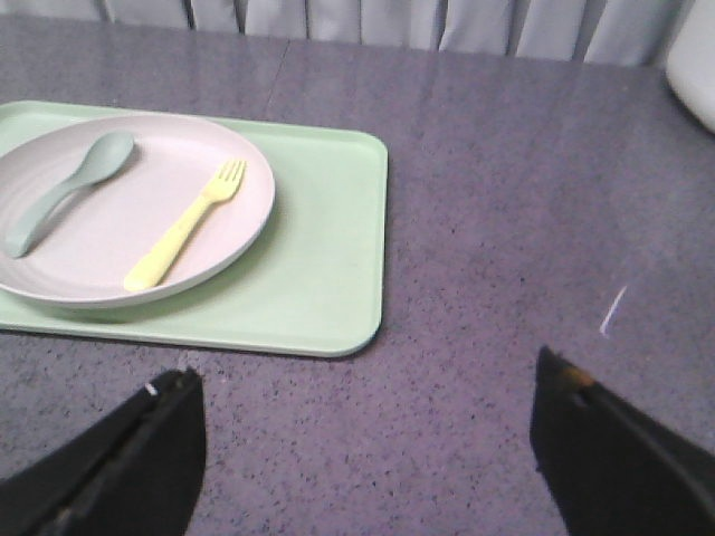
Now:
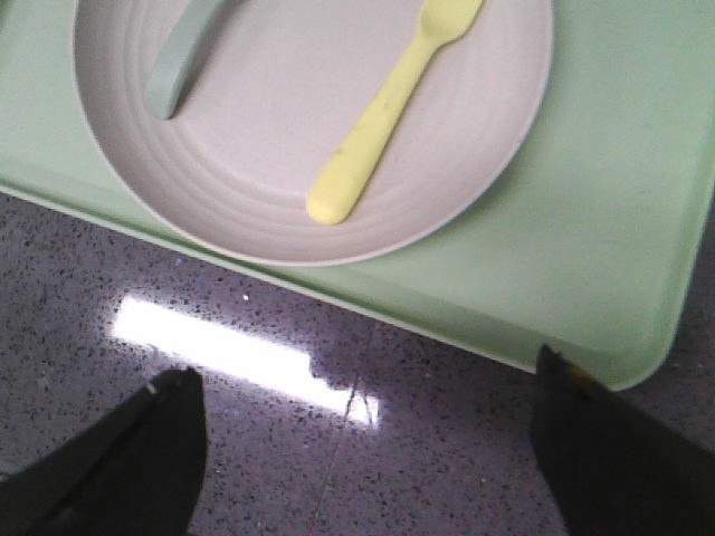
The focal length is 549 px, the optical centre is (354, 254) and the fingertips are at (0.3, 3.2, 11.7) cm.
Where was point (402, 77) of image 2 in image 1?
[190, 215]
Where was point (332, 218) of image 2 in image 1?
[141, 287]
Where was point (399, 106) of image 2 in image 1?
[189, 228]
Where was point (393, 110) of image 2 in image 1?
[185, 229]
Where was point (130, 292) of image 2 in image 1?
out of view
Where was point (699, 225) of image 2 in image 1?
[380, 268]
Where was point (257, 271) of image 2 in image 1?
[88, 334]
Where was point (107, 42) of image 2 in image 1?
out of view
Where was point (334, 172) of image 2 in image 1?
[144, 263]
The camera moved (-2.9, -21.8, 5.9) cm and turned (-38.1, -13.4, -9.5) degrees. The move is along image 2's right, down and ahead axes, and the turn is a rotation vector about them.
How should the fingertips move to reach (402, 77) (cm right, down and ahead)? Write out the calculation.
In image 1: (190, 215)
Lens distortion: small
Corrected for the turn = (190, 215) rotated by (38.1, 13.4, 9.5) degrees = (343, -257)
Parallax in y = -257 - 77 = -334 px
Pixels from centre = -257 - 254 = -511 px
Depth = (focal length * move down - pixels from centre * move ahead) / parallax = (549 * (-21.8) - (-511) * 5.9) / (-334) = (-11968.2 - (-3014.9)) / (-334) = -8953.3 / (-334) = 26.8 cm
Right of the camera = (x - centre x) * depth / focal length = (402 - 354) * 26.8 / 549 = 2.3 cm
Down from the camera = (y - centre y) * depth / focal length = (77 - 254) * 26.8 / 549 = -8.6 cm
From the fingertips = (right, down, depth) - fingertips = (2.3, -8.6, 26.8) - (0.3, 3.2, 11.7) = (2.0, -11.8, 15.1) cm
Is that point where the fingertips would close? no
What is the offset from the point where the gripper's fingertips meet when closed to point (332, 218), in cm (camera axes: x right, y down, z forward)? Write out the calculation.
In image 1: (141, 287)
Lens distortion: small
Corrected for the turn = (141, 287) rotated by (38.1, 13.4, 9.5) degrees = (284, -148)
Parallax in y = -148 - 218 = -366 px
Pixels from centre = -148 - 254 = -402 px
Depth = (focal length * move down - pixels from centre * move ahead) / parallax = (549 * (-21.8) - (-402) * 5.9) / (-366) = (-11968.2 - (-2371.8)) / (-366) = -9596.4 / (-366) = 26.2 cm
Right of the camera = (x - centre x) * depth / focal length = (332 - 354) * 26.2 / 549 = -1.0 cm
Down from the camera = (y - centre y) * depth / focal length = (218 - 254) * 26.2 / 549 = -1.7 cm
From the fingertips = (right, down, depth) - fingertips = (-1.0, -1.7, 26.2) - (0.3, 3.2, 11.7) = (-1.3, -4.9, 14.5) cm
Is that point where the fingertips would close? no
